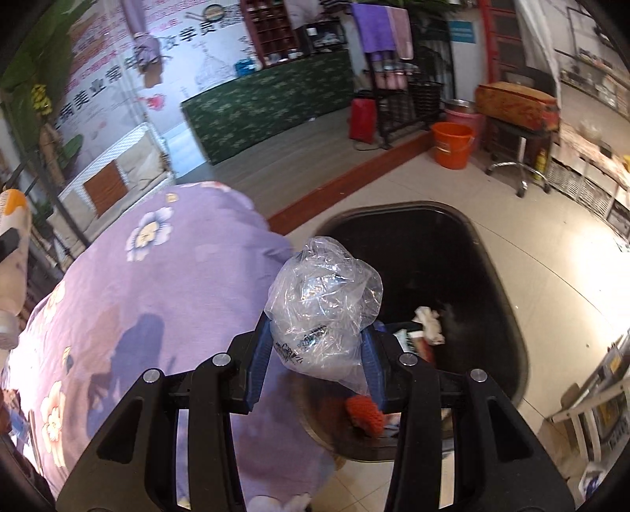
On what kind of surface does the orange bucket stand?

A pale tiled floor

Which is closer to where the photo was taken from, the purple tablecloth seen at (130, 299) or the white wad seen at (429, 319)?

The purple tablecloth is closer to the camera.

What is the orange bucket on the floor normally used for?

Holding or carrying water

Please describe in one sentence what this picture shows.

A two-fingered gripper holds a crumpled clear plastic bag over a dark bin beside a surface covered in purple floral fabric, with a furnished room in the background.

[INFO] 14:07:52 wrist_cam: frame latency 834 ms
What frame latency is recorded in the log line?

The recorded frame latency is 834 ms.

